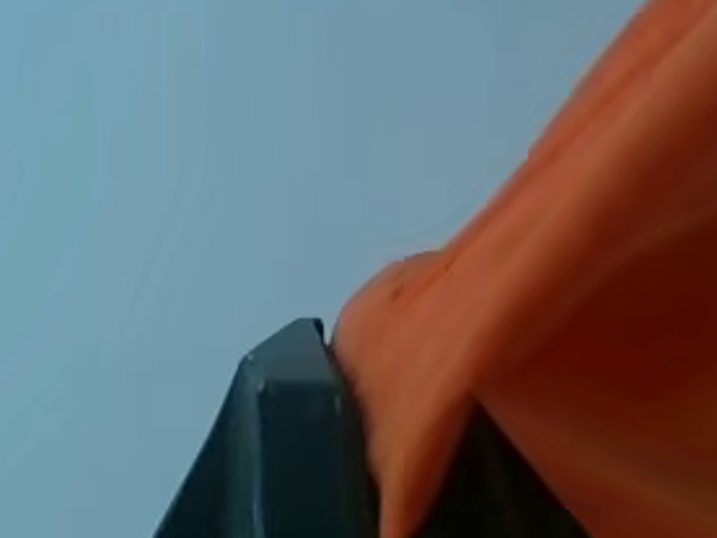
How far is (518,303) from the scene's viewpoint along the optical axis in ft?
0.250

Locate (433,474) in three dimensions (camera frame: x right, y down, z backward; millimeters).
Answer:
(5, 14, -70)

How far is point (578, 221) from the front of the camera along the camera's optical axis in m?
0.076

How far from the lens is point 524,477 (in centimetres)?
7.2

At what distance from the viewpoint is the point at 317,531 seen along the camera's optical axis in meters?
0.064

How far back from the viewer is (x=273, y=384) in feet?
0.250

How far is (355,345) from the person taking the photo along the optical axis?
0.084m

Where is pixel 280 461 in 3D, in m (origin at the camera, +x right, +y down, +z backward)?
(-0.005, 0.013, -0.069)

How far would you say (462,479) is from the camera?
7.1cm

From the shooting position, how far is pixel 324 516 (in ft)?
0.213

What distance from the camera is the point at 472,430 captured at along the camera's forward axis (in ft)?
0.244
